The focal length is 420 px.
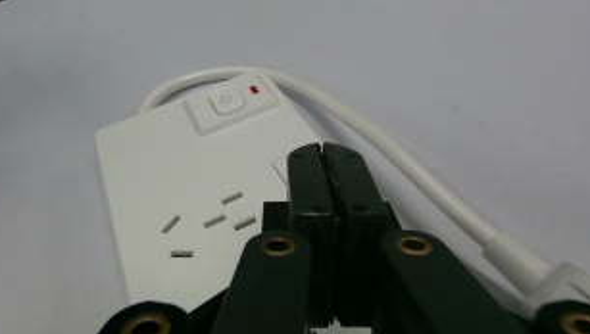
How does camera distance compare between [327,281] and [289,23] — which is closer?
[327,281]

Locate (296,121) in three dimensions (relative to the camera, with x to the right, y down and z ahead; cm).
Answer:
(0.1, -1.9, 17.3)

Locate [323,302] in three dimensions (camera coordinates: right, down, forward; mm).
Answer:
(5, 25, 78)

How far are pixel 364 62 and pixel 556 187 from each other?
11.7 cm

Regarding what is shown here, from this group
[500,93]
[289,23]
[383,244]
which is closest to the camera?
[383,244]

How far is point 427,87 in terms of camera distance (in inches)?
8.55

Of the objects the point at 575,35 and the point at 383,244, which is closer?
the point at 383,244

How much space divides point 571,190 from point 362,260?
5.19 inches

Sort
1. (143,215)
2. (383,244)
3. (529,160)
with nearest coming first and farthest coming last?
(383,244) → (143,215) → (529,160)

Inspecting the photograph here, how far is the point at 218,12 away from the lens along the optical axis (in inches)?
11.80

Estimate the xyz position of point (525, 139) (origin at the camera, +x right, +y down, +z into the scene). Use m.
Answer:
(0.102, -0.012, 0.187)

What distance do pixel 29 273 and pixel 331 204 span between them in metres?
0.147

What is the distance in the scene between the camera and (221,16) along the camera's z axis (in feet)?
0.966

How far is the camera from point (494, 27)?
24.8cm

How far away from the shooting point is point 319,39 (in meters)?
0.259

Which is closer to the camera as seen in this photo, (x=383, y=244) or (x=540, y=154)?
(x=383, y=244)

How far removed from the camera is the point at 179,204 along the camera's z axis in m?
0.151

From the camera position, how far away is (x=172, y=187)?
0.157m

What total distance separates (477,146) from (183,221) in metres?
0.130

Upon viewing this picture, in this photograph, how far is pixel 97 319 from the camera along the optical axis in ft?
0.494

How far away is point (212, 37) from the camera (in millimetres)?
275

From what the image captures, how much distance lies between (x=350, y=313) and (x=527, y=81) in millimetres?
186

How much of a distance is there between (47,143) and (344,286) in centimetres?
20.5
